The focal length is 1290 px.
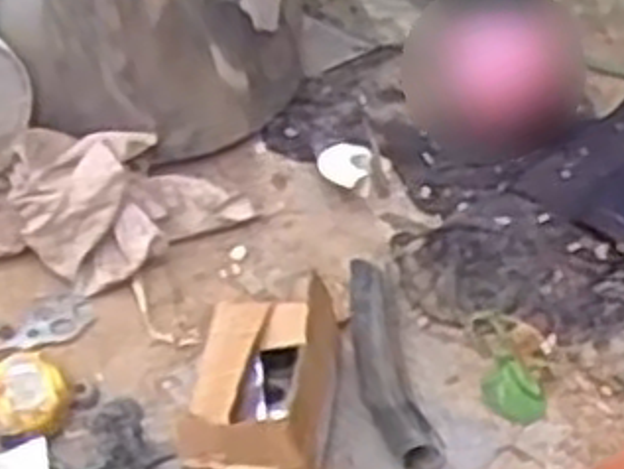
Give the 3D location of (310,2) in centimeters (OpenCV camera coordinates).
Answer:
(-0.2, -21.2, 117.7)

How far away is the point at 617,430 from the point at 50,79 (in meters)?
0.491

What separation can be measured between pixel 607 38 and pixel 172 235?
441 mm

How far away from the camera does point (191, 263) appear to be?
95.0cm

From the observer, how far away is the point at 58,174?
0.915 metres

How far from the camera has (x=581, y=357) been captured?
87.0 cm

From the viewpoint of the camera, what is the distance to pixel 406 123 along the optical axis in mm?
1044

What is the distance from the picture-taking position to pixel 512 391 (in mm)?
864

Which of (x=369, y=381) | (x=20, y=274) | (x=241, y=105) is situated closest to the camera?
(x=369, y=381)

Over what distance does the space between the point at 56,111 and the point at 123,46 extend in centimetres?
8.7

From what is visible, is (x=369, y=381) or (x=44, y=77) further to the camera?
(x=44, y=77)

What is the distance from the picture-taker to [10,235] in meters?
0.963

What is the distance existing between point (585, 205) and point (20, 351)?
1.335ft

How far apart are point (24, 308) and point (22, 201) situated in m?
0.078

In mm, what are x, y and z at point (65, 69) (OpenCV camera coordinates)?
(-190, -127, 999)

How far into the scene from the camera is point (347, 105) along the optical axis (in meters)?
1.070

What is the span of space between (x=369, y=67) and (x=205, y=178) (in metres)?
0.204

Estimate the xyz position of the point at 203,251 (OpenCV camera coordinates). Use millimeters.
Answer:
(-80, 12, 957)

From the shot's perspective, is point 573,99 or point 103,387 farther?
point 573,99

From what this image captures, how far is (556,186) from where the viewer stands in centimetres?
97.4

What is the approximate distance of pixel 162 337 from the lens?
2.977 feet

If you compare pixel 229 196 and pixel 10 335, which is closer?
pixel 10 335

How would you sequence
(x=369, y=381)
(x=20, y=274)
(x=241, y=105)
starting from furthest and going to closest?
1. (x=241, y=105)
2. (x=20, y=274)
3. (x=369, y=381)
